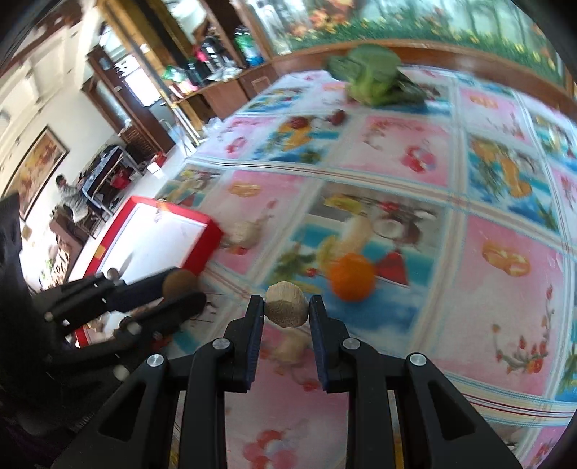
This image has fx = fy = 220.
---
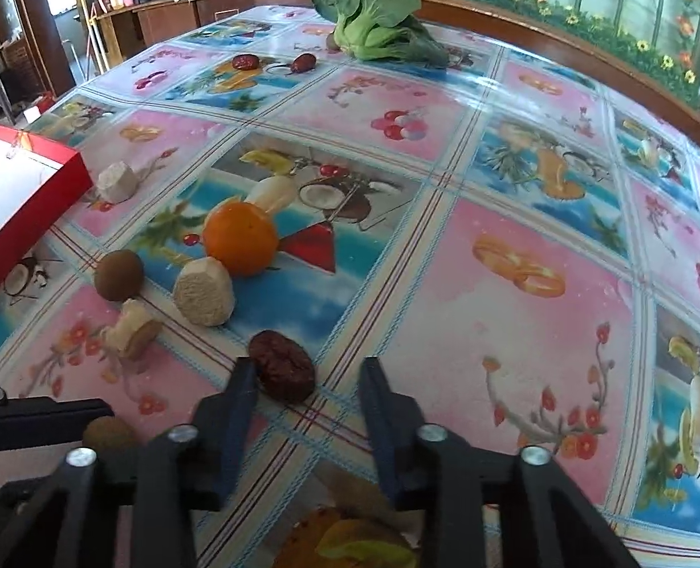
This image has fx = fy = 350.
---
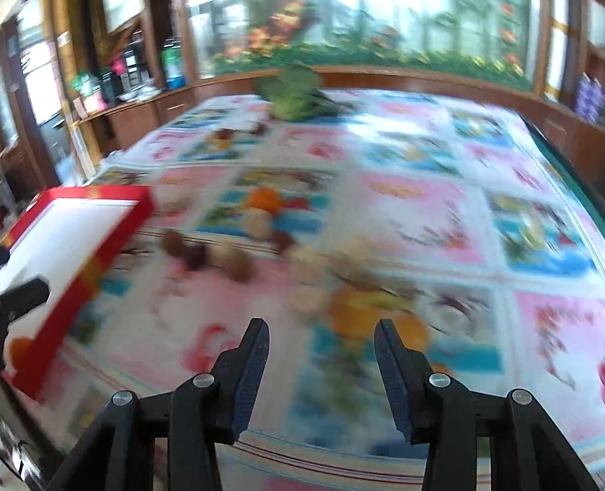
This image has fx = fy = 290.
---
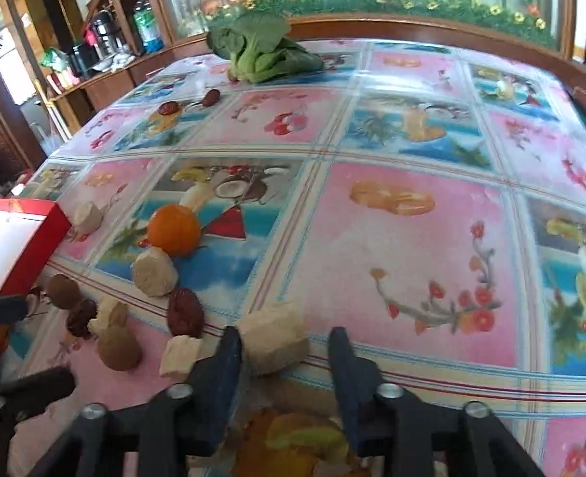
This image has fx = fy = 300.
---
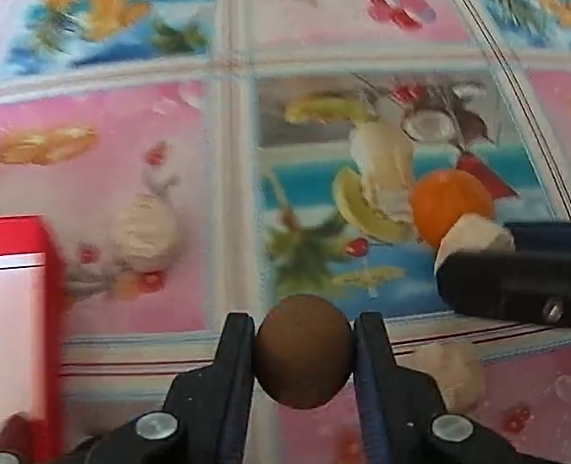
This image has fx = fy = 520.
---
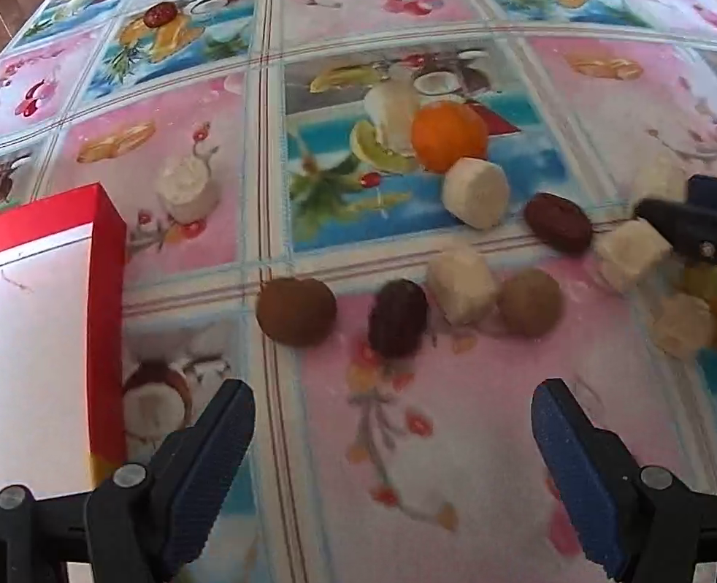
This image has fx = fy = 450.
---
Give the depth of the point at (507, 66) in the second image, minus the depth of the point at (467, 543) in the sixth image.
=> 21.0 centimetres
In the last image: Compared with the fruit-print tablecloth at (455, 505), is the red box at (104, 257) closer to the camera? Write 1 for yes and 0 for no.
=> 0
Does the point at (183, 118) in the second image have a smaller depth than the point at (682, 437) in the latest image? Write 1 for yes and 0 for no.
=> 0
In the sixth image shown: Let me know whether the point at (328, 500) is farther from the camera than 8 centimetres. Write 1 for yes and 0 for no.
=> 1
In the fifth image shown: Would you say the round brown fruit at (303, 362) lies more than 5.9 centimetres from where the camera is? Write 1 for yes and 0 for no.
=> 1
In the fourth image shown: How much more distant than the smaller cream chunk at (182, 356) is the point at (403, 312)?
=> roughly 2.4 centimetres
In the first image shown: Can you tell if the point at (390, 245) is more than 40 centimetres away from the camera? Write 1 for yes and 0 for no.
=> 0
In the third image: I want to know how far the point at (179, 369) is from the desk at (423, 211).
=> roughly 24.4 centimetres
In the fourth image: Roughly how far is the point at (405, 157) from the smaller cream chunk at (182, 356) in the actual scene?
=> roughly 19.4 centimetres
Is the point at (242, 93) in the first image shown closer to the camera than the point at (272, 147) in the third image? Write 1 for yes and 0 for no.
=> 0
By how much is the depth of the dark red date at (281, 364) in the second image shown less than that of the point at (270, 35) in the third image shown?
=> 99.4 centimetres
